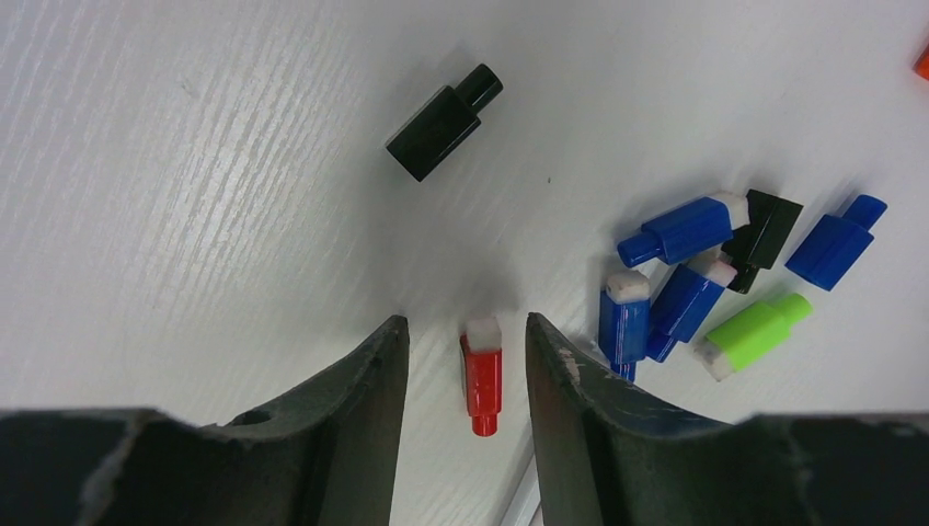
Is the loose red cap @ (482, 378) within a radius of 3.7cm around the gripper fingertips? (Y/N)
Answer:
Y
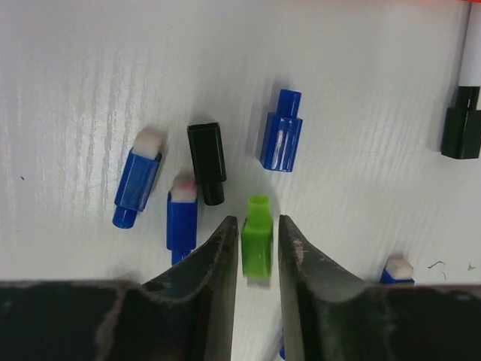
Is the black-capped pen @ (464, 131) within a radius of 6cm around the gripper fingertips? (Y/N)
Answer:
N
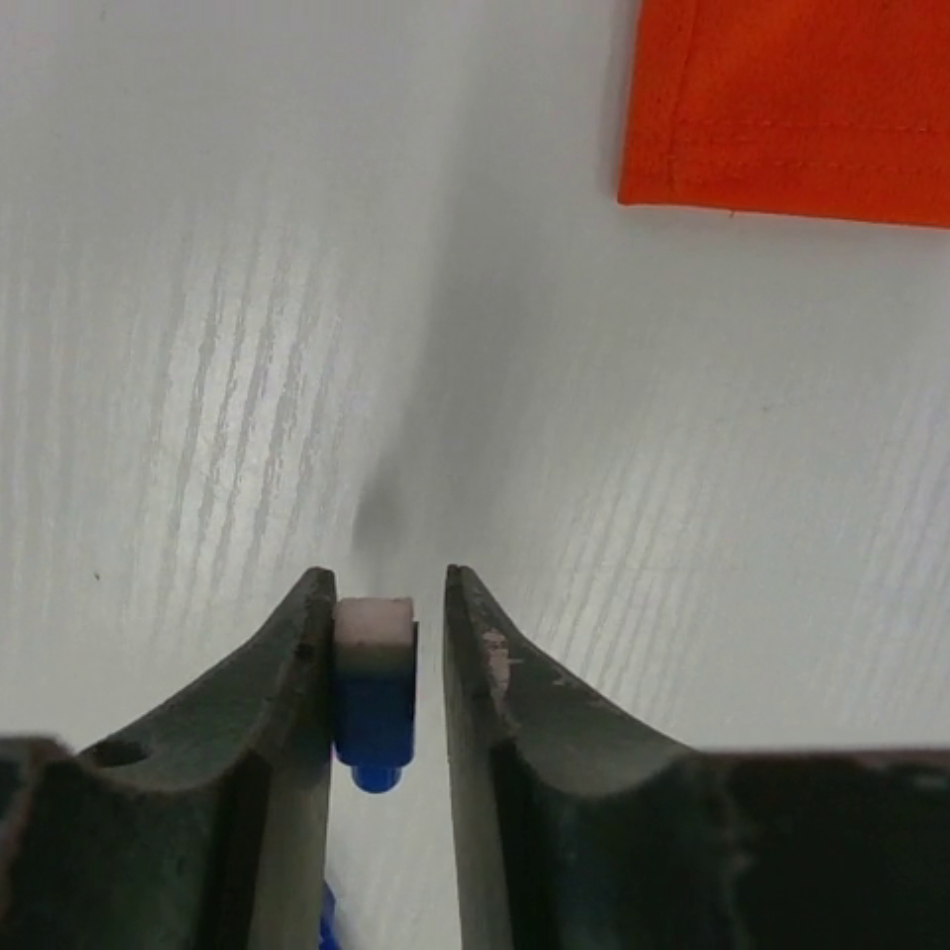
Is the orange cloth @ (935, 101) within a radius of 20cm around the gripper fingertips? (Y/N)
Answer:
Y
